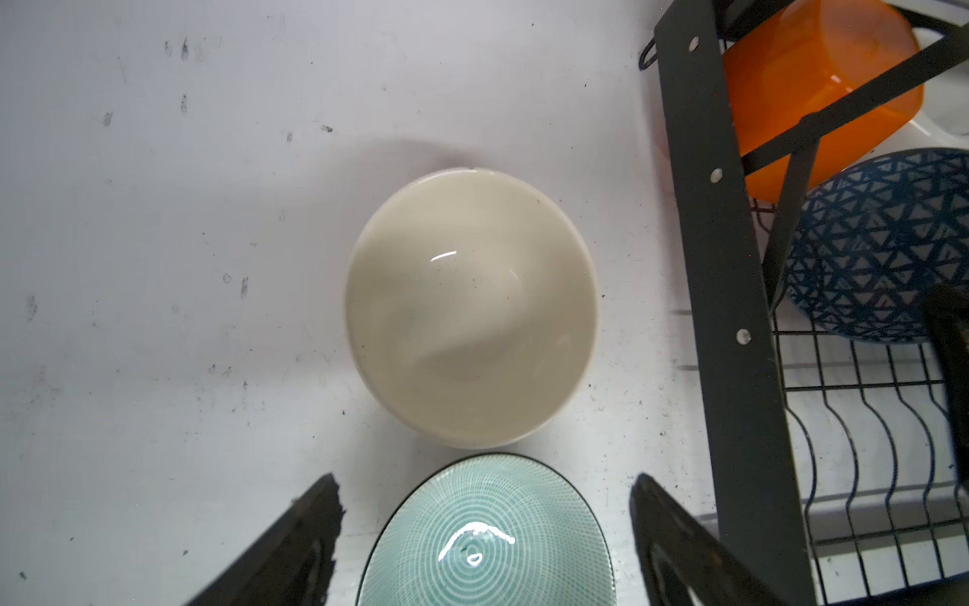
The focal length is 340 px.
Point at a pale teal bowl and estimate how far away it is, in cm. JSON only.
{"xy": [484, 535], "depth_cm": 19.4}
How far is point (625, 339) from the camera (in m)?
0.243
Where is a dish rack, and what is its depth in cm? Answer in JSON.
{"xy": [708, 210], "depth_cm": 22.0}
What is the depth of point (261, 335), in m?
0.196
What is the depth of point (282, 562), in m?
0.071
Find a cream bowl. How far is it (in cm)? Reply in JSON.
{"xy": [469, 307], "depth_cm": 21.0}
